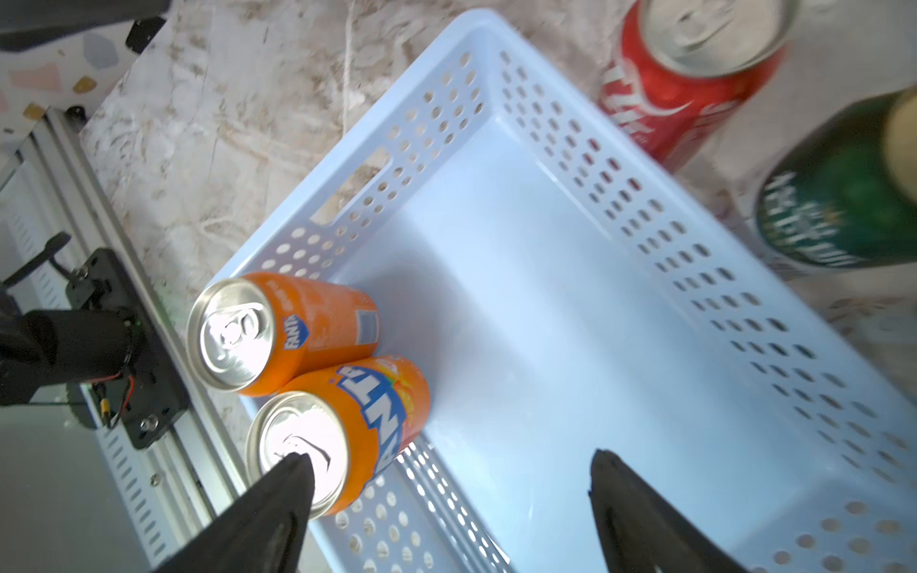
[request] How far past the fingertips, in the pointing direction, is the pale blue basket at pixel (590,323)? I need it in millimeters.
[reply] I'd say 131mm.
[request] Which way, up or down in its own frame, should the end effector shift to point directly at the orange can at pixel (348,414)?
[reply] It's down.
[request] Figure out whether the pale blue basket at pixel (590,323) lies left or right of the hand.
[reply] The pale blue basket at pixel (590,323)? right.
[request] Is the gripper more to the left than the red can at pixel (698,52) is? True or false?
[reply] True.
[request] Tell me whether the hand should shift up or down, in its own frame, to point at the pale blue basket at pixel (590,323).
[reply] Go down.
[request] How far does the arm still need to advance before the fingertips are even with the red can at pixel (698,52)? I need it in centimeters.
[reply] Around 9.0cm forward.
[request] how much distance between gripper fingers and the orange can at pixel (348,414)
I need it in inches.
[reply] 2.9in away.
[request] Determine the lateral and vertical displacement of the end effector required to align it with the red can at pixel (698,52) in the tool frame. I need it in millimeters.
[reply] The gripper should go 96mm right and 108mm up.
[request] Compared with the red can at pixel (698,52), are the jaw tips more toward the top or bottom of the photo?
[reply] The jaw tips are closer to the bottom edge than the red can at pixel (698,52).
